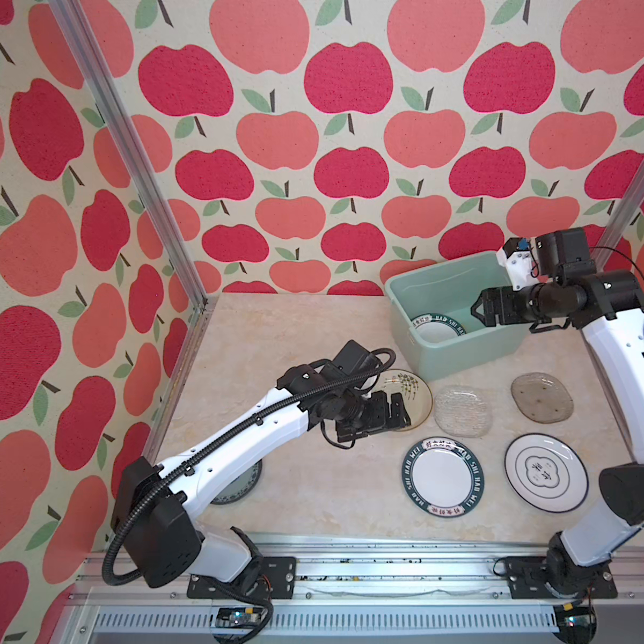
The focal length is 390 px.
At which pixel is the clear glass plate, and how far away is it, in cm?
(464, 411), 98.8 cm
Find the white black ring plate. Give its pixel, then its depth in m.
(533, 461), 0.897 m
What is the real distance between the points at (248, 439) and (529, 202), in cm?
92.4
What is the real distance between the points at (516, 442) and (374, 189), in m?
0.708
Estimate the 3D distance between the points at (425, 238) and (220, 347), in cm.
66.2
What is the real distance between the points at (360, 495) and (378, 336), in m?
0.450
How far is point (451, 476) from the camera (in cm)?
87.7
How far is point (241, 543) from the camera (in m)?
0.653
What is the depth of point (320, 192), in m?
1.008
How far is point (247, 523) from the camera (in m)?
0.823
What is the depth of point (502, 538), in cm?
80.6
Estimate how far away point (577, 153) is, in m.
0.930
